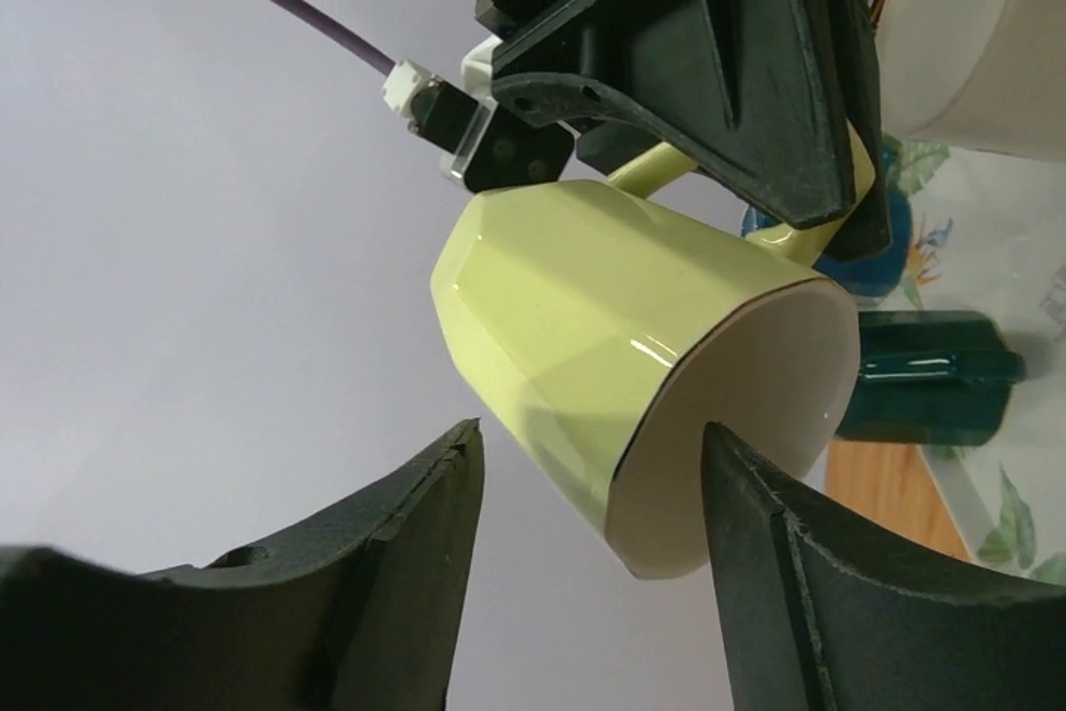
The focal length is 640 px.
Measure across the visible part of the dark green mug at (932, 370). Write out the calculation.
Actual span: about 7.7 cm
Opposite edges: (929, 443), (936, 311)
Span in the image = sqrt((936 - 929)^2 + (443 - 311)^2) = 132 px
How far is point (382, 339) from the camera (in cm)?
59.0
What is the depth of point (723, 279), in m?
0.130
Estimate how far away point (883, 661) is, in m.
0.060
